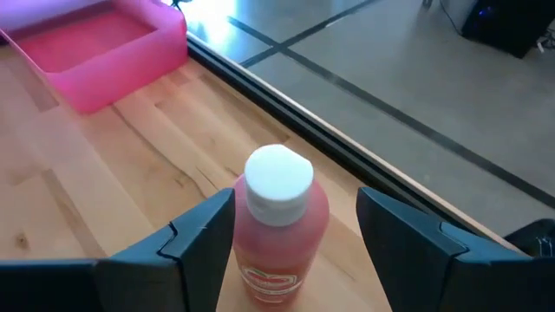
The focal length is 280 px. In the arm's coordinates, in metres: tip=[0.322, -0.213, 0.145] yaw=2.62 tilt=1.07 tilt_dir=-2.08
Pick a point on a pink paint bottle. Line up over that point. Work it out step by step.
Pink paint bottle: pixel (279, 243)
Where the gripper would land: (303, 201)
Gap right in the picture ~ -0.009 m
Gap up in the picture ~ -0.008 m
Picture right, in the arm's axes = (cos(yaw), sin(yaw)) = (cos(2.62), sin(2.62)) = (-0.867, 0.498)
Picture up, in the arm's axes = (-sin(yaw), cos(yaw)) = (-0.498, -0.867)
Move = gap right * picture right + gap up * picture up = -0.009 * (-0.867, 0.498) + (-0.008) * (-0.498, -0.867) = (0.012, 0.002) m
Target = tip + move = (0.322, -0.213) + (0.012, 0.002) = (0.334, -0.211) m
Length of the move = sqrt(0.012**2 + 0.002**2) = 0.012 m
Lined up already (within 0.02 m)? 0.012 < 0.02, so yes
